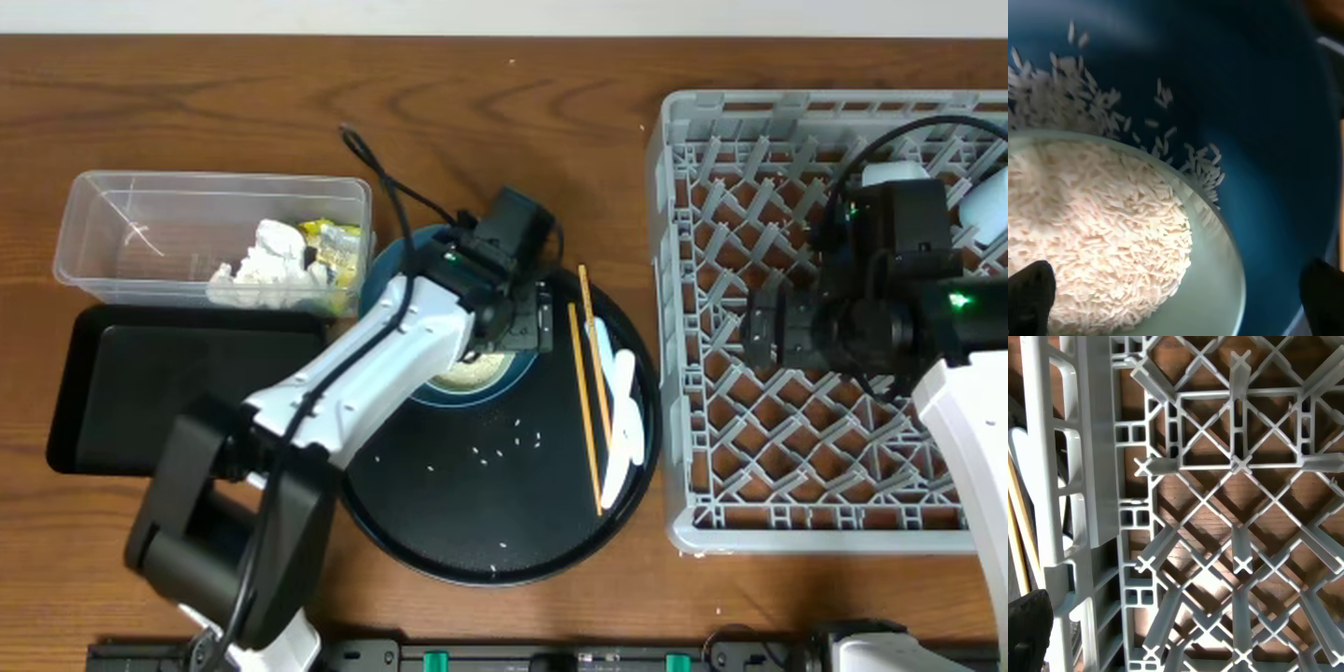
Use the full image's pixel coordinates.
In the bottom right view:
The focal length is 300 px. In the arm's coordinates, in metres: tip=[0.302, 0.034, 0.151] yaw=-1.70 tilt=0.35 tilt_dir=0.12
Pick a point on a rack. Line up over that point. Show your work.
Rack: pixel (1279, 476)
Spot straight below the gripper: (1219, 526)
Error right in the picture ≈ 0.048 m
Error up in the picture ≈ 0.043 m
Picture right, in the arm's axes = (cos(yaw), sin(yaw)) = (cos(-1.70), sin(-1.70)) = (-0.129, -0.992)
Picture up, in the arm's axes = (-sin(yaw), cos(yaw)) = (0.992, -0.129)
Move = error right × picture right + error up × picture up = 0.048 × (-0.129, -0.992) + 0.043 × (0.992, -0.129) = (0.036, -0.053) m
New position = tip + move = (0.302, 0.034) + (0.036, -0.053) = (0.338, -0.019) m
Length of the move = √(0.036² + (-0.053)²) = 0.064 m
Lined up already (within 0.02 m)? 0.064 ≥ 0.02, so no
